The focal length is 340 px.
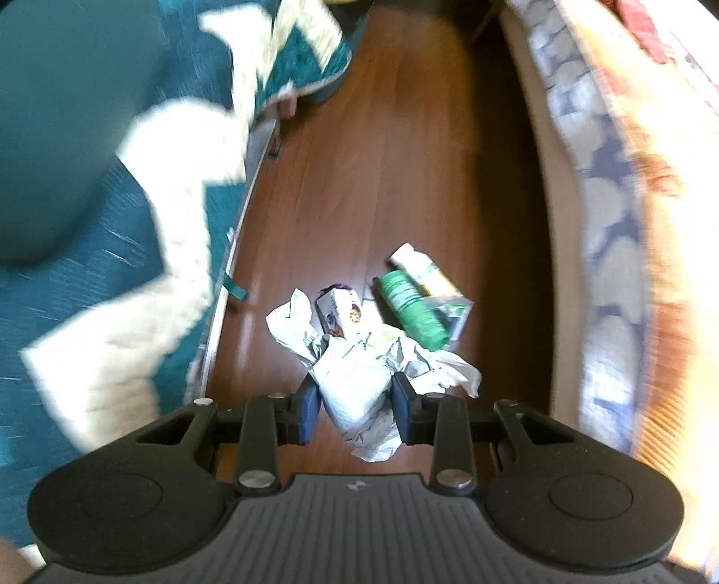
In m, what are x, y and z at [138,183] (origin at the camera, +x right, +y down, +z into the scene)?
(-0.123, -0.066, 0.154)

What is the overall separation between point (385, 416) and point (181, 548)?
4.08 inches

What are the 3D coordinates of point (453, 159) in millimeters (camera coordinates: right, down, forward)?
(213, -303, 664)

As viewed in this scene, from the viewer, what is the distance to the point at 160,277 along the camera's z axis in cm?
18.1

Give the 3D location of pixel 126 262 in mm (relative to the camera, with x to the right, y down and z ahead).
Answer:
(-126, -21, 154)

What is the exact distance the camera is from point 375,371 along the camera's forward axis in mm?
135

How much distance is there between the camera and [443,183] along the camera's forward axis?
0.64 metres

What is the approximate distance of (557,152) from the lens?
451 mm

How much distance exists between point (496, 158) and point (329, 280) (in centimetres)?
49.9

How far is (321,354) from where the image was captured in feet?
0.46

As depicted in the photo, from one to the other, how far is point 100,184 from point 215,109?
0.11 m

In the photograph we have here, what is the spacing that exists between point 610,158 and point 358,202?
435mm

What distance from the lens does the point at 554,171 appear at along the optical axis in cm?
46.7

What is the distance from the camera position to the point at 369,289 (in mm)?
563

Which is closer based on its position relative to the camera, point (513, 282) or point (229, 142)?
point (229, 142)

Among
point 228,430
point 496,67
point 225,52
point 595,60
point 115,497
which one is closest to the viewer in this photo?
point 115,497

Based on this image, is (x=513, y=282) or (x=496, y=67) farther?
(x=496, y=67)

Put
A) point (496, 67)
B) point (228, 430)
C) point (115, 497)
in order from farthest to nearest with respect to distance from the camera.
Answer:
point (496, 67)
point (228, 430)
point (115, 497)

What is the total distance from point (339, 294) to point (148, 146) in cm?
35.1

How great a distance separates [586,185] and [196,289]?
0.51 metres

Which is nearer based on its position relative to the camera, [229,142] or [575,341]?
[229,142]

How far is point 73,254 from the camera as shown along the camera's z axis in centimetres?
13.4

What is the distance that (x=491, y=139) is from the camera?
0.70 metres
